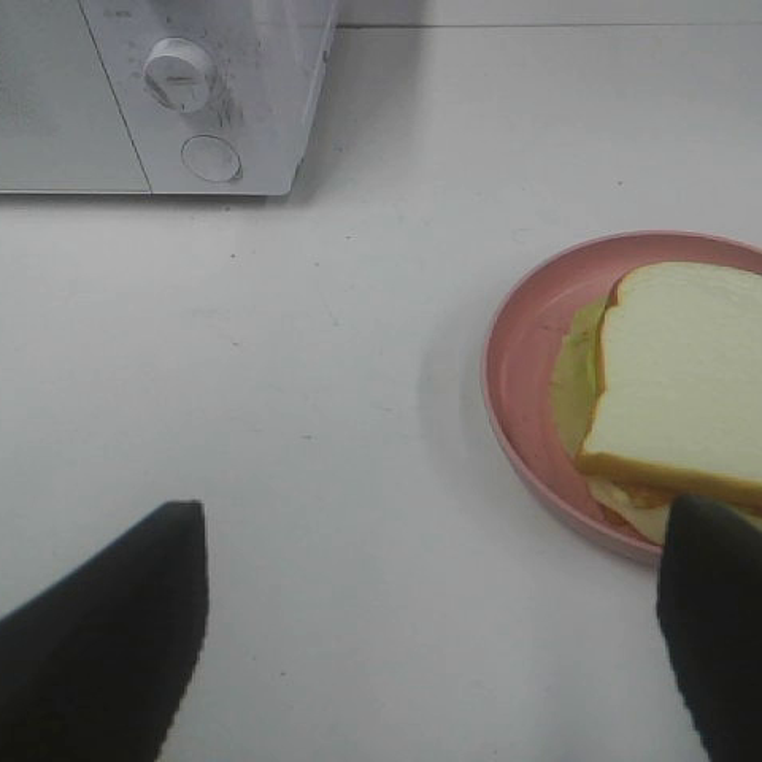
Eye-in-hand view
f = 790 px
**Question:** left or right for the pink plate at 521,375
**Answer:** Confirmed: right.

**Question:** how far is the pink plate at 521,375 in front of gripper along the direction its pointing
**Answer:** 0.29m forward.

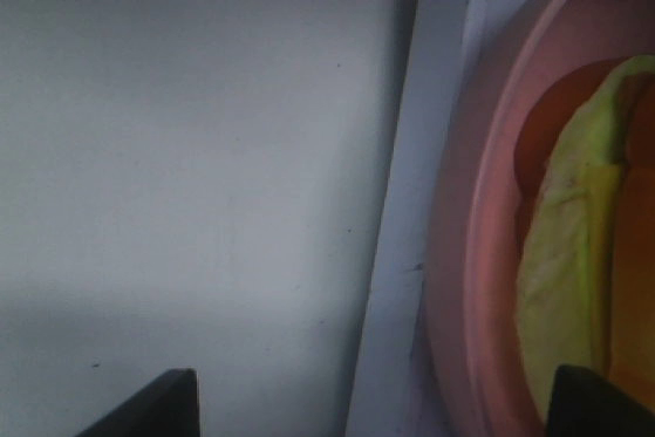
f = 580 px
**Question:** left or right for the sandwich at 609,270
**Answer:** Confirmed: right.

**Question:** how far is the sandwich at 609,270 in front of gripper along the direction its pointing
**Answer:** 0.06m forward.

